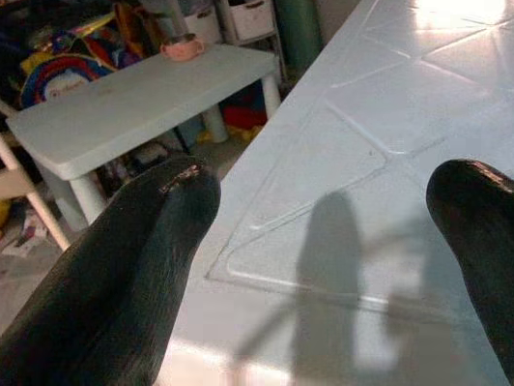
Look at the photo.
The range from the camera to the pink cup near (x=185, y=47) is 1.186 m.
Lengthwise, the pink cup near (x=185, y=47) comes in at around 0.129 m.
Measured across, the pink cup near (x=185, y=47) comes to 0.075 m.
